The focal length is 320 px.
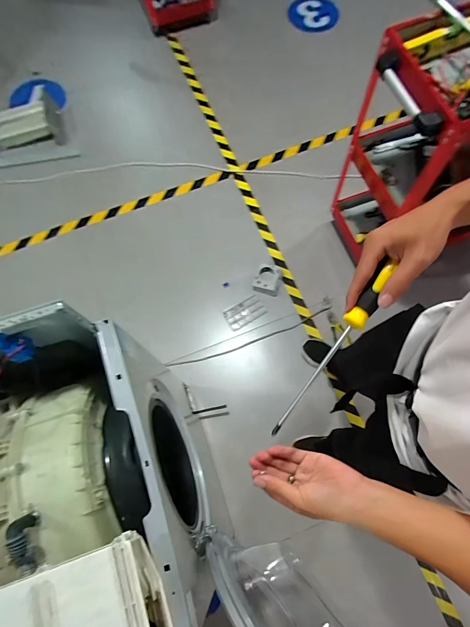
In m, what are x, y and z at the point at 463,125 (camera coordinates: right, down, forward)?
(0.524, -0.414, 0.771)

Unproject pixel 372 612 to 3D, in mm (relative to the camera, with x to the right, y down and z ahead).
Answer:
(521, 1131, 1003)

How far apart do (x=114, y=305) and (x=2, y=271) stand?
0.465 meters

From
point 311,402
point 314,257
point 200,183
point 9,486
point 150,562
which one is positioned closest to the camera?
point 150,562

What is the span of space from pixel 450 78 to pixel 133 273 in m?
1.298

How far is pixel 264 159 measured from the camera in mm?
1687

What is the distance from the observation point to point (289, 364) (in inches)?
51.44

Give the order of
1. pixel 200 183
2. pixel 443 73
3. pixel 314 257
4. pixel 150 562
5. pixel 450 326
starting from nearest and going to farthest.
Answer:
pixel 450 326
pixel 150 562
pixel 443 73
pixel 314 257
pixel 200 183

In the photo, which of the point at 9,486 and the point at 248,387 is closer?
the point at 9,486

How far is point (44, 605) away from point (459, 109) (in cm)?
126.7

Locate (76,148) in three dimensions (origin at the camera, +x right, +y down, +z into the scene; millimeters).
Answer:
(-758, -767, 1823)

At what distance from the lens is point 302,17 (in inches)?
75.89

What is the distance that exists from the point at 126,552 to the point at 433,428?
441 millimetres

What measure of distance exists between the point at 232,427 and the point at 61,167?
1.538 m

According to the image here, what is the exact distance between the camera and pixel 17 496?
1.695 ft

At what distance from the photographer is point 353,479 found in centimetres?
32.6

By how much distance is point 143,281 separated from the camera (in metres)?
1.592

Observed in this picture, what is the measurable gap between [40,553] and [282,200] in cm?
151.7

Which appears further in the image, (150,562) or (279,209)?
(279,209)

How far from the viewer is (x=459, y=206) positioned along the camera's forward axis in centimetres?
32.3

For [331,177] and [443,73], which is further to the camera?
[331,177]

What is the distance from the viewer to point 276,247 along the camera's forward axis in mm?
1485

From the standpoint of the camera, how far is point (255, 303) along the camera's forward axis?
54.78 inches
